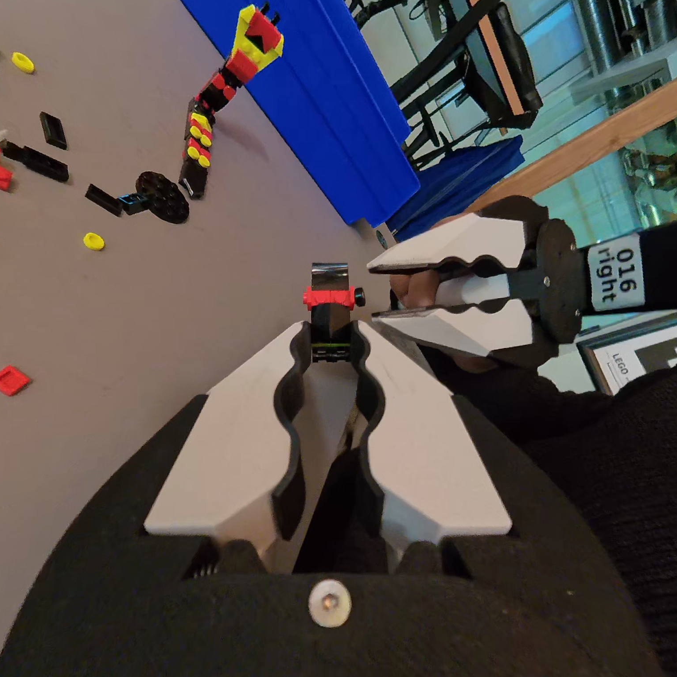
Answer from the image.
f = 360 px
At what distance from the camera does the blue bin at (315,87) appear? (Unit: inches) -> Maybe 15 in.
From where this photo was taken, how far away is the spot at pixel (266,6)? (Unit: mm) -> It's roughly 241 mm from the lens.
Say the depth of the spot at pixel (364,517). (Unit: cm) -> The depth is 22 cm.
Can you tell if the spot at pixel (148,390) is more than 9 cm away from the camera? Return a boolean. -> true
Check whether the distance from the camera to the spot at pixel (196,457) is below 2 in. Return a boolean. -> false
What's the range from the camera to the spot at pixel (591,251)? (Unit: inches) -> 9 in, roughly.
